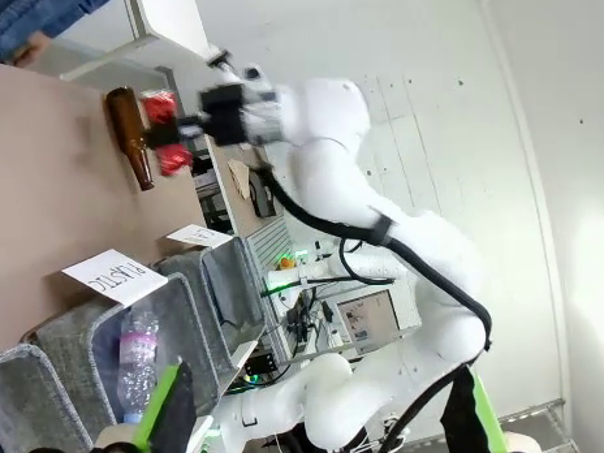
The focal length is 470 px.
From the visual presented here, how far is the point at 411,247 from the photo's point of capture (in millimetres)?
637

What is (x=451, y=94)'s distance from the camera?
10.656ft

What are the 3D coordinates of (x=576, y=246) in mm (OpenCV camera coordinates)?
(1911, 107, 2914)

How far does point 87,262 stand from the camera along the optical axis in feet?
1.876

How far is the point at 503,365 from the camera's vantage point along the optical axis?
3572 mm

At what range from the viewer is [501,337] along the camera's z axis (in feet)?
11.563

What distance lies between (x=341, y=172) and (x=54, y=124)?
0.429m

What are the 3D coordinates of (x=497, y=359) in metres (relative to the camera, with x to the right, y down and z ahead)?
(1.630, 1.075, 3.566)

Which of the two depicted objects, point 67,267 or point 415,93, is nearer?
point 67,267

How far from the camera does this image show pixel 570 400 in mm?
3408

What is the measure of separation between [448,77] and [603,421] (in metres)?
2.817

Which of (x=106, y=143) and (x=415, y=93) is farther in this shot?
(x=415, y=93)

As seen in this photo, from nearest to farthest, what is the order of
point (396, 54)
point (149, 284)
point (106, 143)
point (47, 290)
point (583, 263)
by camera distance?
point (47, 290) → point (149, 284) → point (106, 143) → point (583, 263) → point (396, 54)

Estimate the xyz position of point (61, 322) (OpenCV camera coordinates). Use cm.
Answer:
(-27.4, 10.6, 48.3)

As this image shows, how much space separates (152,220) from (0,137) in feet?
1.282

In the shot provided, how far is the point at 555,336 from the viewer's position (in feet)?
11.414

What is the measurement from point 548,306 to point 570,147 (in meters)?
1.413

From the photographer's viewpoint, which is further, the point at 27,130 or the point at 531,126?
the point at 531,126

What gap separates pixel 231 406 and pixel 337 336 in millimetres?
1879

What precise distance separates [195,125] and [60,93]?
0.237m

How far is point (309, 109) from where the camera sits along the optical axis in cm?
65.6

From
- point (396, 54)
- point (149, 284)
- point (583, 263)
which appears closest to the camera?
point (149, 284)

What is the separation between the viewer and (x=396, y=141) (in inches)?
131.34
